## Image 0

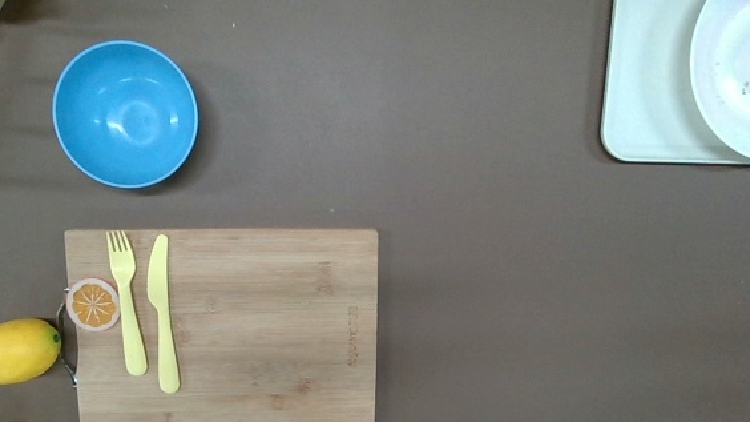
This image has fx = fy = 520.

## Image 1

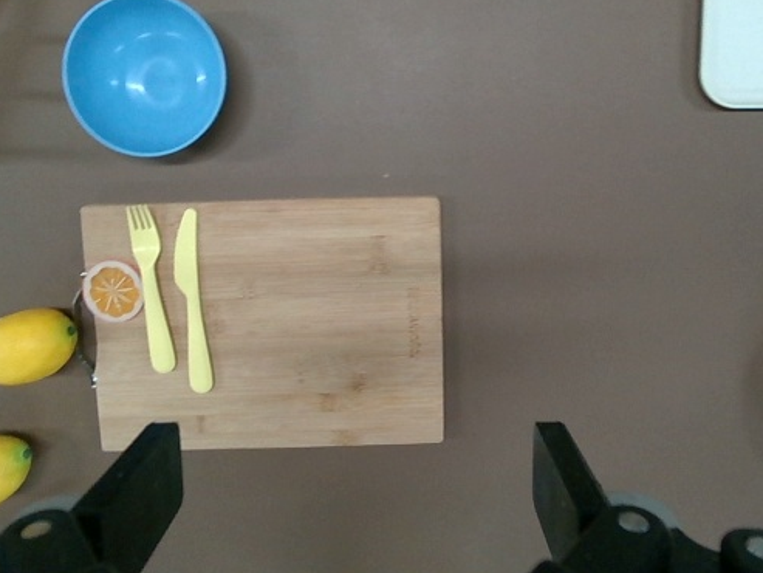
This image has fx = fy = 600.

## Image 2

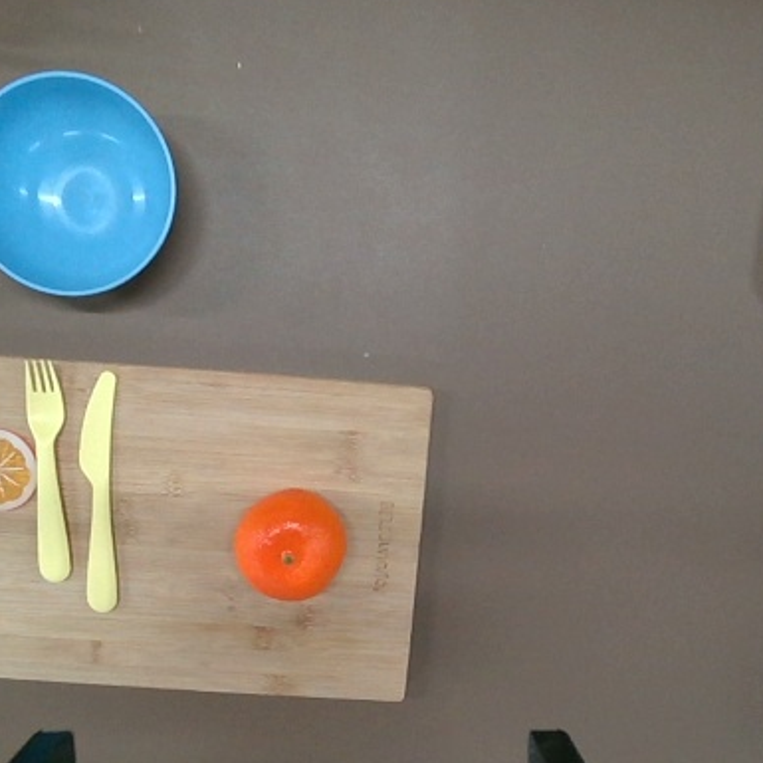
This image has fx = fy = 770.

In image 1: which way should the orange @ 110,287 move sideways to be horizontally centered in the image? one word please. right
